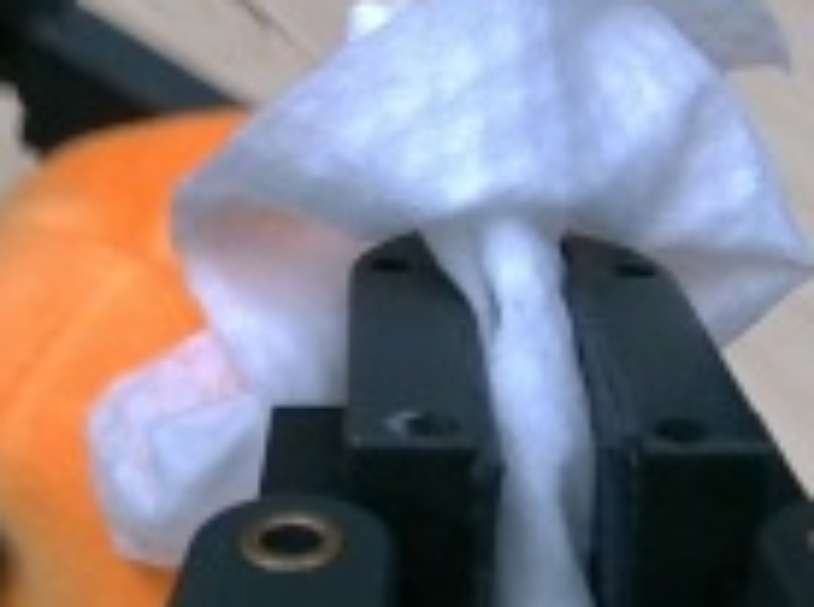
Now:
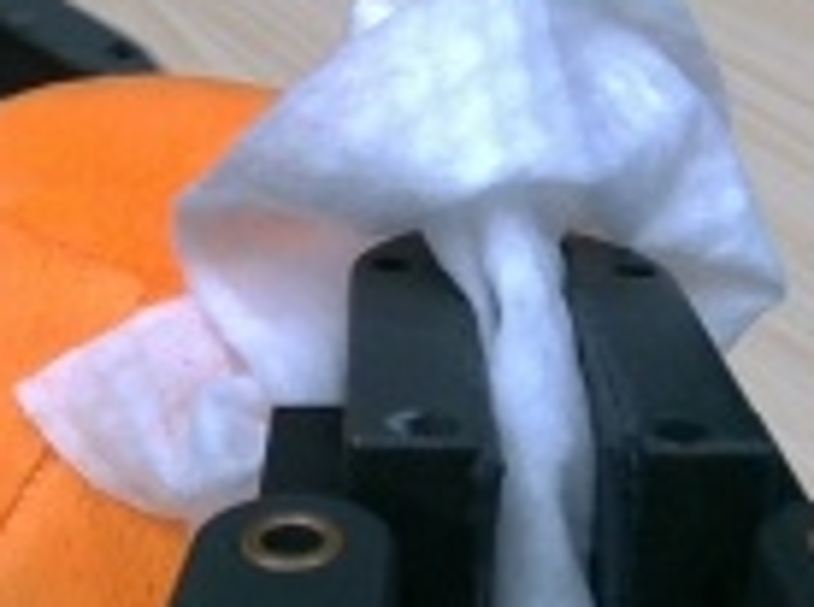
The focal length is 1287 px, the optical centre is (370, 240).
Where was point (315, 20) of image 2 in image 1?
hidden
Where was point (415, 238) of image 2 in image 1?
moved
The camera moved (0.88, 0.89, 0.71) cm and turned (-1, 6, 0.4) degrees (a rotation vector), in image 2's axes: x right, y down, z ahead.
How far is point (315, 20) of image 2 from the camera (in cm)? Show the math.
Same point in image 1: hidden, so can't triangulate
Estimated depth ≈ 38.0 cm
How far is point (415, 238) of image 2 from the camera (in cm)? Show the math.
Same point in image 1: it moved, so can't triangulate
Estimated depth ≈ 10.3 cm
